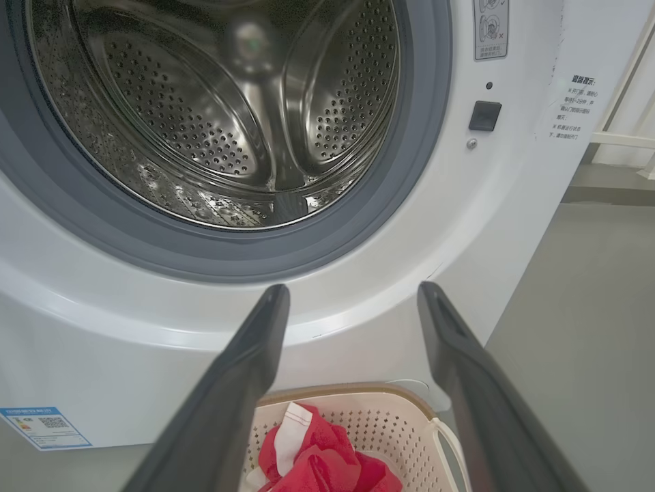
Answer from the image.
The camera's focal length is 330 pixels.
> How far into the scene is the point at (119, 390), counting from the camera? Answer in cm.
38.7 cm
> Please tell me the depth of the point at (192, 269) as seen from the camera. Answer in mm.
341 mm
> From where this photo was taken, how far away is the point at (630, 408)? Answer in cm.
58.6 cm
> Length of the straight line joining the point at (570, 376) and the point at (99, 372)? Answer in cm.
81.9 cm
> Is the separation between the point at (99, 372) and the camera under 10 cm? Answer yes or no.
no
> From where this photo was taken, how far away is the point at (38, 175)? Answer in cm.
26.6 cm
